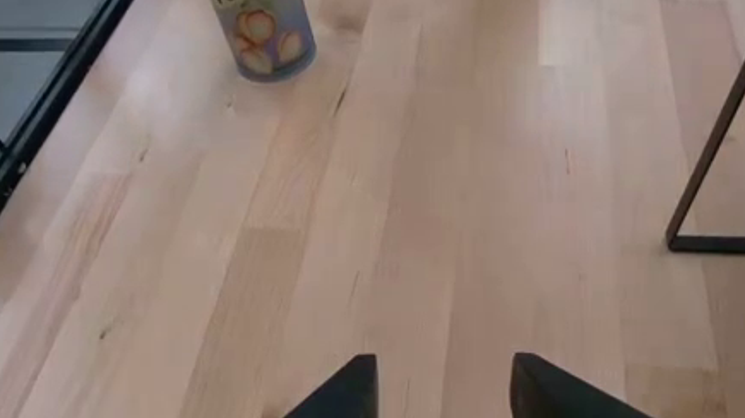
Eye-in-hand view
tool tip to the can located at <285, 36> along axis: 35.7 cm
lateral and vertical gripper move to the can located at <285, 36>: left: 9.7 cm / up: 9.0 cm
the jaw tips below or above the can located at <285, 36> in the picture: below
